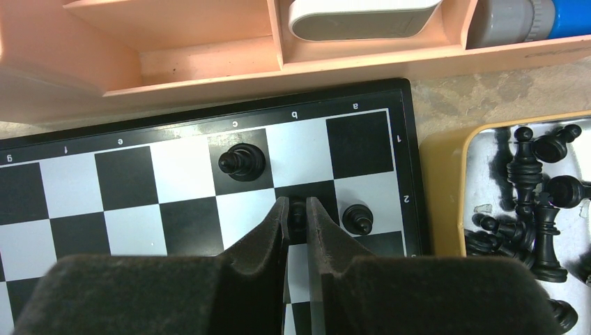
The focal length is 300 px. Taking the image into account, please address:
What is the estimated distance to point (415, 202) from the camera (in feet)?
0.517

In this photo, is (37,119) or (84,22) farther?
(37,119)

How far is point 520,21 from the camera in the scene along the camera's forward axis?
0.444 ft

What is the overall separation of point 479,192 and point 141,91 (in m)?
0.182

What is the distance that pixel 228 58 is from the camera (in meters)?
0.162

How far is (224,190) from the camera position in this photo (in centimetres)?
16.0

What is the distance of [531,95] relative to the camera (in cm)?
16.8

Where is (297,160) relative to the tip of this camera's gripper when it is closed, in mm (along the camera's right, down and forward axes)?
(0, -22, 8)

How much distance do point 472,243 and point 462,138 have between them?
68 millimetres

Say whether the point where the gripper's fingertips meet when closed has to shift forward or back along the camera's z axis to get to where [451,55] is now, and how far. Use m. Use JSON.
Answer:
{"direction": "back", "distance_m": 0.021}

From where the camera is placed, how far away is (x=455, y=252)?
0.131 metres

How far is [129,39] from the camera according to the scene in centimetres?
14.4

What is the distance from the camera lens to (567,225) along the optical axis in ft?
0.553

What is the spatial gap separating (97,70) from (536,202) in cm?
22.5

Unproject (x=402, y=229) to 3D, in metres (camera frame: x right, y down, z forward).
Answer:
(0.053, 0.030, 0.158)

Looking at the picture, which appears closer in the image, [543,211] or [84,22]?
[84,22]

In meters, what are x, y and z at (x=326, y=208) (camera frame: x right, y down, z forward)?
(0.013, 0.019, 0.159)

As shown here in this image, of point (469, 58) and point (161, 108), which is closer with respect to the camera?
point (469, 58)

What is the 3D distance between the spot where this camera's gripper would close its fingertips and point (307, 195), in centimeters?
1.1

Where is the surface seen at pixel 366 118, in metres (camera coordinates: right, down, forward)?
(0.034, -0.028, 0.156)

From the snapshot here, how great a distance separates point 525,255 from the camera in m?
0.159

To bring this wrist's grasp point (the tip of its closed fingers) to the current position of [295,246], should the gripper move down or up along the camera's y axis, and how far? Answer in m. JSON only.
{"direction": "down", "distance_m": 0.024}

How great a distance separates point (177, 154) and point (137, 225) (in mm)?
44

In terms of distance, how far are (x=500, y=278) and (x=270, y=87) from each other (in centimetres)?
13.1
